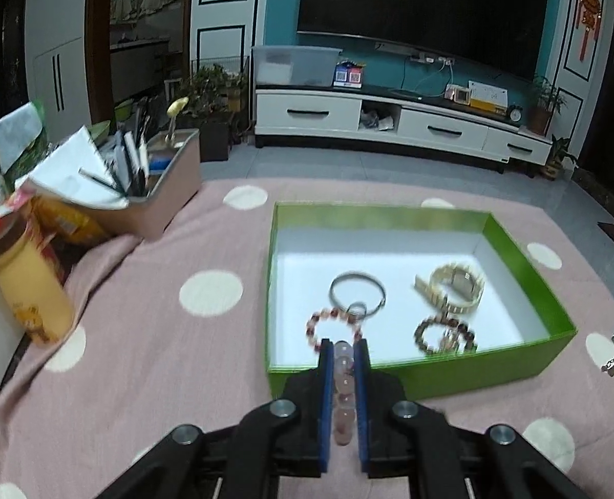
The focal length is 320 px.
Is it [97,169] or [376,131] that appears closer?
[97,169]

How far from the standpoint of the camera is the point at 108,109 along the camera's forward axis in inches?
81.85

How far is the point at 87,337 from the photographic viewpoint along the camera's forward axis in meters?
0.269

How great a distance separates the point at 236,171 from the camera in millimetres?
1602

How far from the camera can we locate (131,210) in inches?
14.35

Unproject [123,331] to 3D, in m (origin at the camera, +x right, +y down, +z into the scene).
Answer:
(-0.195, 0.082, 0.282)

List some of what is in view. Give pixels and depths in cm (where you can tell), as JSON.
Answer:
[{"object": "gold watch", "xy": [453, 284], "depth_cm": 34.0}, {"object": "silver bangle", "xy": [358, 292]}, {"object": "red bead bracelet", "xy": [319, 316]}, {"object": "green box", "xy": [526, 261], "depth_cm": 28.6}, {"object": "dark bead bracelet", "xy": [444, 334]}, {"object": "pink spotted worktop", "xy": [147, 331], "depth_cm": 28.6}]

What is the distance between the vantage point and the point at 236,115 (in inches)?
70.72

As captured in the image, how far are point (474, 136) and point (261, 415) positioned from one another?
2.101 m

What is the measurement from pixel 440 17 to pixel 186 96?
165.0 centimetres

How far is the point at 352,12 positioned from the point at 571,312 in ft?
6.401

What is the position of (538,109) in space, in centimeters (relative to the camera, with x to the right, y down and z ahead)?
(167.6, -108.4, 169.7)

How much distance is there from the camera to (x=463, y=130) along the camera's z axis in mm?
1701

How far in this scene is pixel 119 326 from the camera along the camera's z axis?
0.287 meters

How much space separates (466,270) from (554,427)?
20.1 cm

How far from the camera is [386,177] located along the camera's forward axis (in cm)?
162.1

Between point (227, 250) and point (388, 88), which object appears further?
point (388, 88)

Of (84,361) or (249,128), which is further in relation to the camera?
(249,128)
